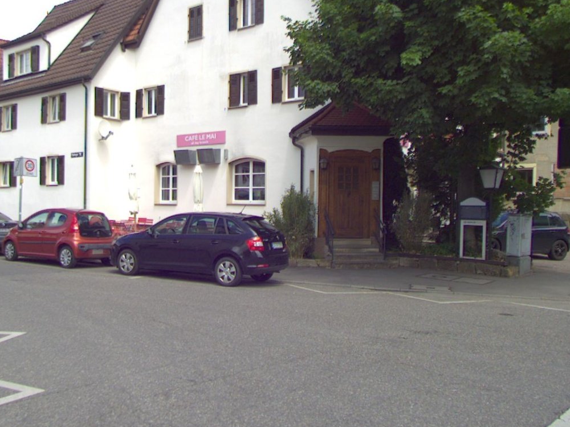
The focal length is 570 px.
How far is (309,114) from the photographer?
676 inches

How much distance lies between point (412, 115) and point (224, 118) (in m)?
8.76

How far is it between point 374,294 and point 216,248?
3.12m

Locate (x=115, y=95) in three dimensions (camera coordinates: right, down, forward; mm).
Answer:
(-6477, -4373, 21047)

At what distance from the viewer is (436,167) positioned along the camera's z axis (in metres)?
16.8

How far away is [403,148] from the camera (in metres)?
17.3

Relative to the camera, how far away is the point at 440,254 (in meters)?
16.1

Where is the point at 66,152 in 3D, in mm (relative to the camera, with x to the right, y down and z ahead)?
(-8350, -2245, 20658)

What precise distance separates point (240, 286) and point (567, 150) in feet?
28.8

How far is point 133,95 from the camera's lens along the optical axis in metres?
21.2

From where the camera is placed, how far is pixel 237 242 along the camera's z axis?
11190 millimetres

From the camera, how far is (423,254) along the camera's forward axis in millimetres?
15421

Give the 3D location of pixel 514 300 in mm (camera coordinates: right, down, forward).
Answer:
(4031, 1506, 11098)

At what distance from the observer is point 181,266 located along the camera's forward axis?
11.8 meters

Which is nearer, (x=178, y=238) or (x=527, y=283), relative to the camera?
(x=178, y=238)

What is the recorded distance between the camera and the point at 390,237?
58.3ft

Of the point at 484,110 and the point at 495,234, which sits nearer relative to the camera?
the point at 484,110

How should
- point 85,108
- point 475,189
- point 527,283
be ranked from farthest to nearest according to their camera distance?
point 85,108 → point 475,189 → point 527,283

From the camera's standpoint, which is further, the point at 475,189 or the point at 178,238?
the point at 475,189

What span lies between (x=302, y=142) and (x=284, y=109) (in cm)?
125

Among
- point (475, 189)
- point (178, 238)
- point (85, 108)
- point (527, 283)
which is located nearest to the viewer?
point (178, 238)

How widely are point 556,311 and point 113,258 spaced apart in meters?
8.59

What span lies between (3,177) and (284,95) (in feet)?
46.0
